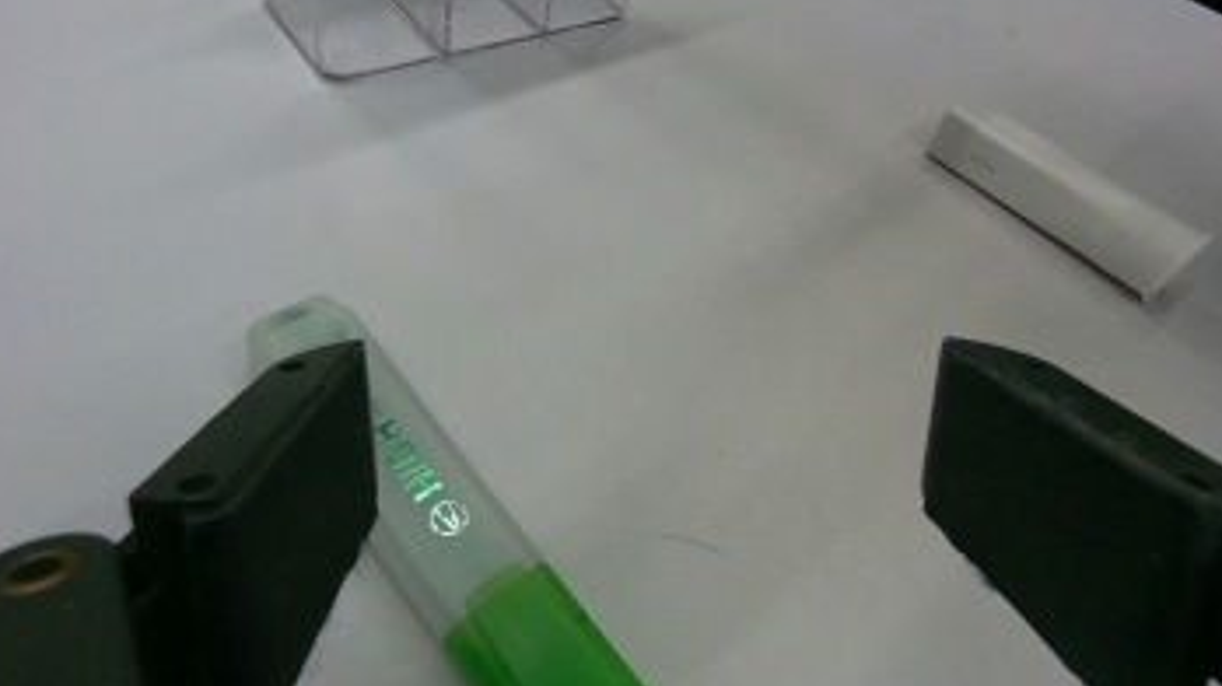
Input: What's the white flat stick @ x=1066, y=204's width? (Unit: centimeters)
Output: 2.4 centimeters
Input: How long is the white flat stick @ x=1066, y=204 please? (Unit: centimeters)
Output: 9.0 centimeters
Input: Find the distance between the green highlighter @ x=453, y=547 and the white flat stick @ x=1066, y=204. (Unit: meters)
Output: 0.227 meters
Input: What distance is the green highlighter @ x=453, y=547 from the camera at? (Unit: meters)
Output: 0.144 meters
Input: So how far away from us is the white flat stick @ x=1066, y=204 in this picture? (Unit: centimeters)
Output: 24.9 centimeters
